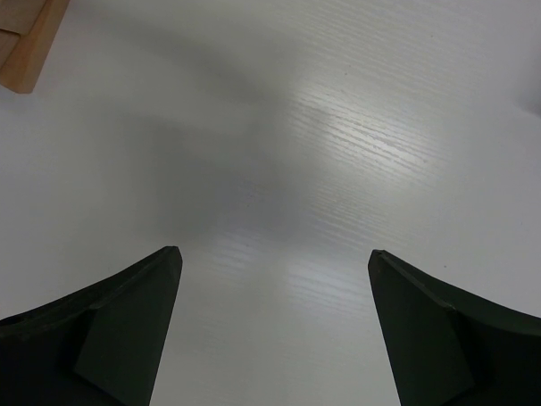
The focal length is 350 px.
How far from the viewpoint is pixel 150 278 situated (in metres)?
0.116

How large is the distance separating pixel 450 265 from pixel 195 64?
223 millimetres

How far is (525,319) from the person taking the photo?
0.074m

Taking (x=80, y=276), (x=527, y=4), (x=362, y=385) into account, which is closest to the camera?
(x=527, y=4)

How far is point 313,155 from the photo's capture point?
230 millimetres

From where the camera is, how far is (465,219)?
0.242m

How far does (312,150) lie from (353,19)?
8.1 centimetres

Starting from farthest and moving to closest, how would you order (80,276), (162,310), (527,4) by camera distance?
1. (80,276)
2. (527,4)
3. (162,310)

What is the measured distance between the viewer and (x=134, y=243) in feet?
0.814

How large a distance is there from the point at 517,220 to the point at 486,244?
26 mm

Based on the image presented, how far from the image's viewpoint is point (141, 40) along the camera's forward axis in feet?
0.693

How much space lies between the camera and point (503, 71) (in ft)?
0.703

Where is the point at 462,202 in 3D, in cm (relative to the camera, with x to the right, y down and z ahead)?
(13.3, -0.1, 23.8)

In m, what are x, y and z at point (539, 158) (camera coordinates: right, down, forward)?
(0.181, -0.030, 0.229)

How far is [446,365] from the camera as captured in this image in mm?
81

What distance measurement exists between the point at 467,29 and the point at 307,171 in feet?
0.422

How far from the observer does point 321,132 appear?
0.741 ft

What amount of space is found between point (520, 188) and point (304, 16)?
18.4 centimetres

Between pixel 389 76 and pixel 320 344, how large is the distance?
20.1 centimetres

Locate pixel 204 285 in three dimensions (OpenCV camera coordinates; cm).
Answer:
(-4.8, 6.1, 25.8)

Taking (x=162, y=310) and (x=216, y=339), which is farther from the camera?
(x=216, y=339)

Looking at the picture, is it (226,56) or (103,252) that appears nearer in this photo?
(226,56)

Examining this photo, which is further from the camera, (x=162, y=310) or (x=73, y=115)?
(x=73, y=115)
